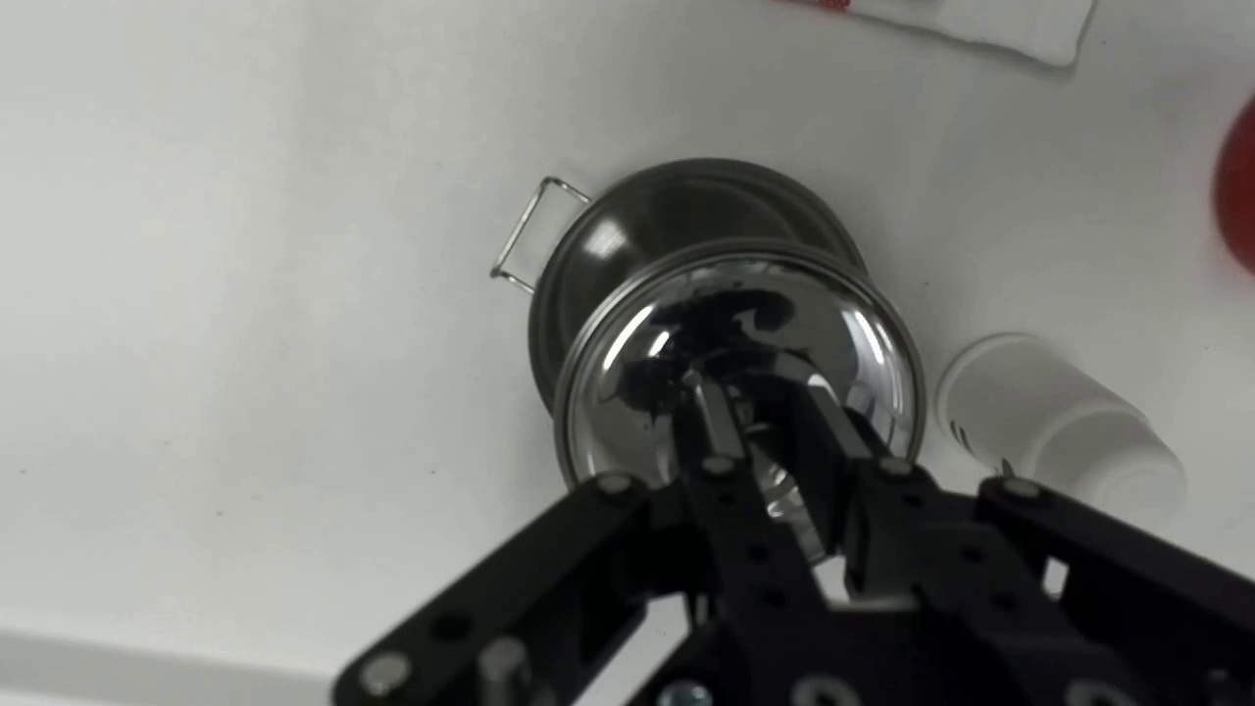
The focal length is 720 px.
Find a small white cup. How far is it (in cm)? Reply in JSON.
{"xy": [1054, 422], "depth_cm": 20.1}
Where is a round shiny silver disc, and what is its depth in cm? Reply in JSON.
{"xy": [608, 411], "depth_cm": 17.7}
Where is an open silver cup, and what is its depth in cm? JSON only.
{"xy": [676, 210], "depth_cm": 21.0}
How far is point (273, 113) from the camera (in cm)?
21.6
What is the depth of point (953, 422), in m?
0.24
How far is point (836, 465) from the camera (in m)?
0.13
